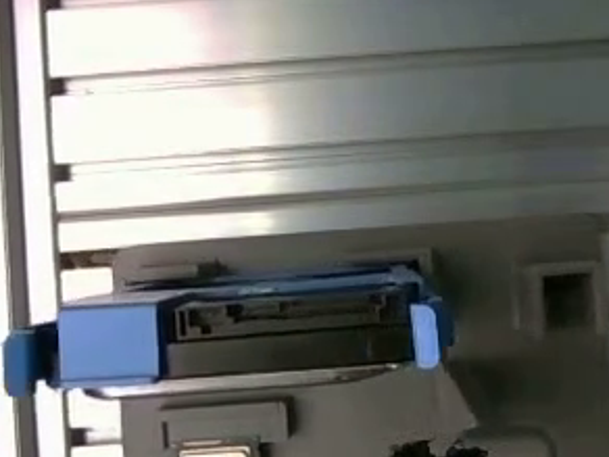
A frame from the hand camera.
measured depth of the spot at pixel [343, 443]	14.3 in
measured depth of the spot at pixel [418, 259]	12.9 in
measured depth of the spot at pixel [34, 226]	15.1 in
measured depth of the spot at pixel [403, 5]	14.5 in
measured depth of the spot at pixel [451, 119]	14.5 in
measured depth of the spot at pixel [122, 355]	8.6 in
